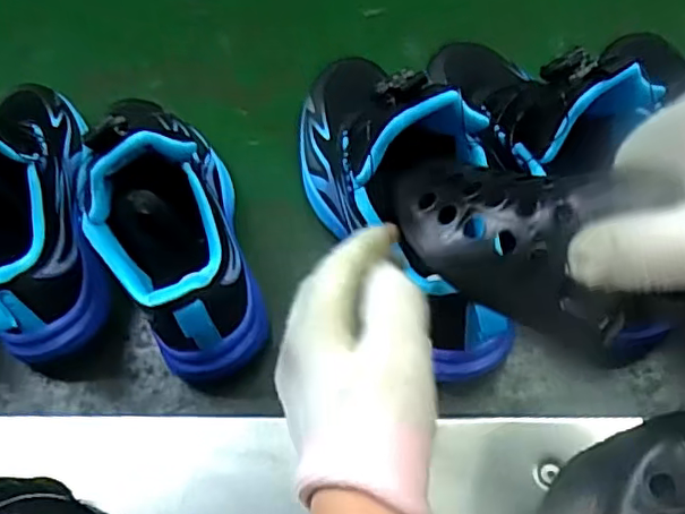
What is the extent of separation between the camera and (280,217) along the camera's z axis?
50.4 cm

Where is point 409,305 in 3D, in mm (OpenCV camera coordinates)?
(27, 20, 273)

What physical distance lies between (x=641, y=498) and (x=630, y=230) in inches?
4.47

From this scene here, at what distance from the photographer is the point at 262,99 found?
1.859 feet

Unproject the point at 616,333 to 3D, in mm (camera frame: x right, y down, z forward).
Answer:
(179, 50, 437)

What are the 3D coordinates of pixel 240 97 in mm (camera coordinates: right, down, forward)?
(-86, -134, 566)

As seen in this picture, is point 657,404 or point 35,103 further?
point 35,103

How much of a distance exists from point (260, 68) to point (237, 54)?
0.101ft

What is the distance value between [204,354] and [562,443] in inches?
8.70

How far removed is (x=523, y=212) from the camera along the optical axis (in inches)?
10.57

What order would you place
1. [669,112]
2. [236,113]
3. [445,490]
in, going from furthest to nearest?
[236,113]
[445,490]
[669,112]

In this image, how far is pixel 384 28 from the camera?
0.592 m

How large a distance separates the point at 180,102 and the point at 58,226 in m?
0.179

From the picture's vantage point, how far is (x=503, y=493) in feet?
1.260

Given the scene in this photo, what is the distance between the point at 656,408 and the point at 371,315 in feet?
0.807

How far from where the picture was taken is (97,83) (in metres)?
0.587

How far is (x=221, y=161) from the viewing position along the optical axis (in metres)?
0.525

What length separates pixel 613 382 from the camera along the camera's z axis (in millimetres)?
431

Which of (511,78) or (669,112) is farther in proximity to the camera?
(511,78)

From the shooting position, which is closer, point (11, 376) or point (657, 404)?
point (657, 404)

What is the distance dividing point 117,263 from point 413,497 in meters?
0.239

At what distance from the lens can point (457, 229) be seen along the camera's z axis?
0.287 m

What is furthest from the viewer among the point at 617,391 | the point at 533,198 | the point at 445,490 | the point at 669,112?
the point at 617,391
